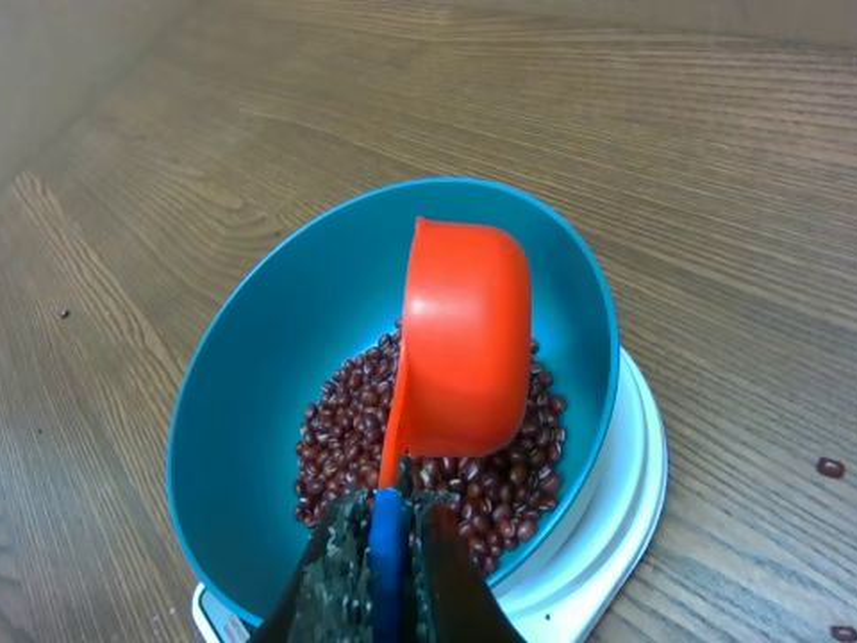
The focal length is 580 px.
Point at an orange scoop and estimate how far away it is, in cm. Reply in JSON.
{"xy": [465, 354], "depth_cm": 13.5}
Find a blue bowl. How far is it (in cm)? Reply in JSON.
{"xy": [313, 306], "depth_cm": 26.8}
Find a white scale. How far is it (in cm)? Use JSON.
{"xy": [556, 595], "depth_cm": 20.0}
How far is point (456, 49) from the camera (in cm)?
47.6
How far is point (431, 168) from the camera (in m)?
0.406
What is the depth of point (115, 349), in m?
0.453
